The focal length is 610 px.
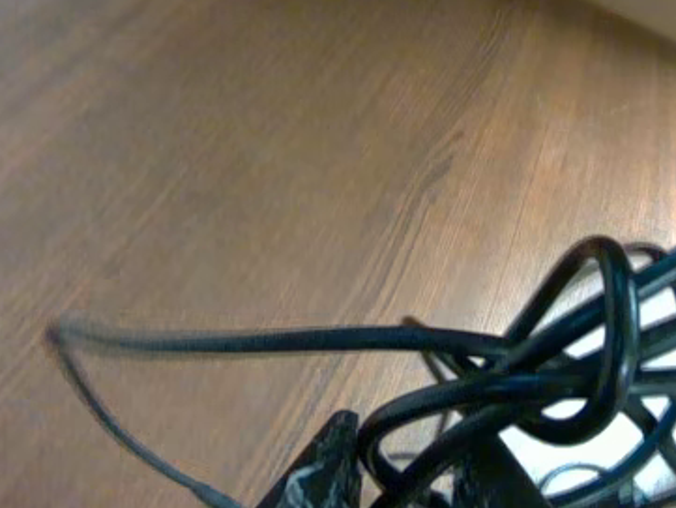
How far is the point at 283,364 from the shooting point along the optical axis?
396 millimetres

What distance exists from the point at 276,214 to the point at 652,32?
0.617 metres

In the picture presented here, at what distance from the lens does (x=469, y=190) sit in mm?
518

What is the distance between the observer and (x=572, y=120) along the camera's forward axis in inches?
23.86

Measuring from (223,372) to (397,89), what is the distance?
32.5cm

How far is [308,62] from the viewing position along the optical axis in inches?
22.75

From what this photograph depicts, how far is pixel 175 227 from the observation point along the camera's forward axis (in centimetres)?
44.3

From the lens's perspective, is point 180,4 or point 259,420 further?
point 180,4

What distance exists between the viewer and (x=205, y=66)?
0.546m

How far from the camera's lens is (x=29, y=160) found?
0.455 meters

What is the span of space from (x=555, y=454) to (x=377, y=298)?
0.159 m

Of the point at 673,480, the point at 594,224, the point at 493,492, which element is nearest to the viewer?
the point at 493,492

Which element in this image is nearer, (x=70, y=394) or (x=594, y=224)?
(x=70, y=394)

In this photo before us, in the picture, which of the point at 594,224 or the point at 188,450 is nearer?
the point at 188,450

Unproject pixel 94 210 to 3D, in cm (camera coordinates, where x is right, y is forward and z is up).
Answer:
(-16.3, 43.9, 3.0)

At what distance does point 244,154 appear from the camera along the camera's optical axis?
49.3 centimetres

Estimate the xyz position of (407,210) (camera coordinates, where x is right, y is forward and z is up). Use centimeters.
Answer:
(5.7, 49.0, 3.5)

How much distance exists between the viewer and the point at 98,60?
0.526 metres

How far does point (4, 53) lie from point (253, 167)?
218mm

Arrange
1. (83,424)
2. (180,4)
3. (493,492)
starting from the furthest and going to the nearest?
(180,4)
(83,424)
(493,492)

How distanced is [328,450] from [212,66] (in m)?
0.517

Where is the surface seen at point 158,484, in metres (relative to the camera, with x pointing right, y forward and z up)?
(-0.094, 0.346, -0.123)

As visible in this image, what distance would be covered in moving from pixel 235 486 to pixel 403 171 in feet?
0.922
